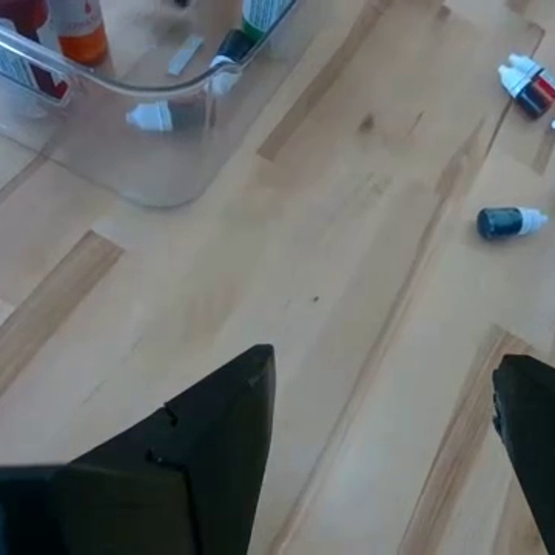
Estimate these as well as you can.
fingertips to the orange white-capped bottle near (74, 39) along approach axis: 20.8 cm
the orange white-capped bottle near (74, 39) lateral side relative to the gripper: left
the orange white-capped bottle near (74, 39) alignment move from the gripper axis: 16.1 cm left, 8.9 cm up
